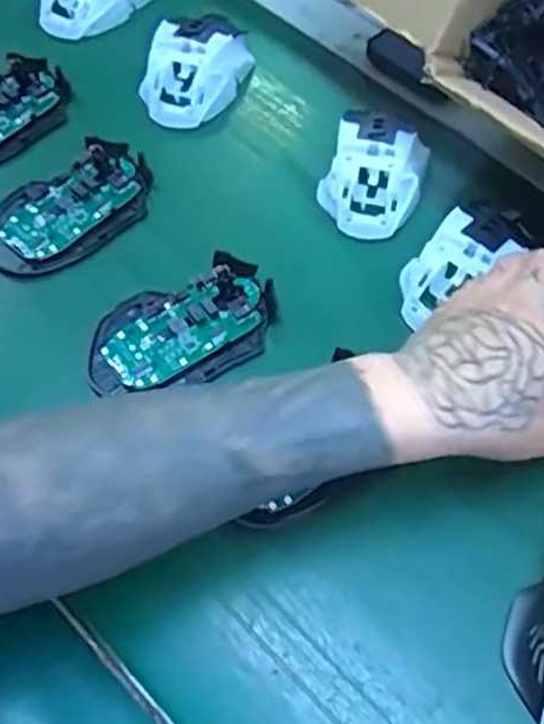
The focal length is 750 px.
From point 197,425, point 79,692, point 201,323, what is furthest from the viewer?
point 201,323

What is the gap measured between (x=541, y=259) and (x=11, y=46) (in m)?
0.424

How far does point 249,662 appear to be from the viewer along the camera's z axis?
0.361 metres

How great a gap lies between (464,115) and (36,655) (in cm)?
44.9

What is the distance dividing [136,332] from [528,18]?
28.4cm

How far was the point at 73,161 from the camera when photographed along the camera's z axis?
1.680 feet

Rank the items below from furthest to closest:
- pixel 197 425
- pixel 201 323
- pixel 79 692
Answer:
pixel 201 323 > pixel 79 692 > pixel 197 425

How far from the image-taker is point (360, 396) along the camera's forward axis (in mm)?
325

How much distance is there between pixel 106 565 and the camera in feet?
1.055

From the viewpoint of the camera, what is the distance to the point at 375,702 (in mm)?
348

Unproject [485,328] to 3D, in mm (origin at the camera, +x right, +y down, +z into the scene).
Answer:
(103, -16, 348)

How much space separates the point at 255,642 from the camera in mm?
365

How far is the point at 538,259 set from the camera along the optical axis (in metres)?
0.381

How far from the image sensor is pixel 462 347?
346 millimetres

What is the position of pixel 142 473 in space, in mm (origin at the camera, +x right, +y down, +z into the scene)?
(-51, 45, 309)

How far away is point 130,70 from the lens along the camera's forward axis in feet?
1.928

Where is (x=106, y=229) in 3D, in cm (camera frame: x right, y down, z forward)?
(-10.6, -8.7, 49.8)

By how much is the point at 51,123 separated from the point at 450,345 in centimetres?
35.6

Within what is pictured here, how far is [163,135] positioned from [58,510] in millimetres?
336

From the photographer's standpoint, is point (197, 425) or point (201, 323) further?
point (201, 323)

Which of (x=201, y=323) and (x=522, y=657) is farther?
(x=201, y=323)

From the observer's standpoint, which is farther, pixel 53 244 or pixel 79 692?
pixel 53 244

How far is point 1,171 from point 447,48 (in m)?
0.305
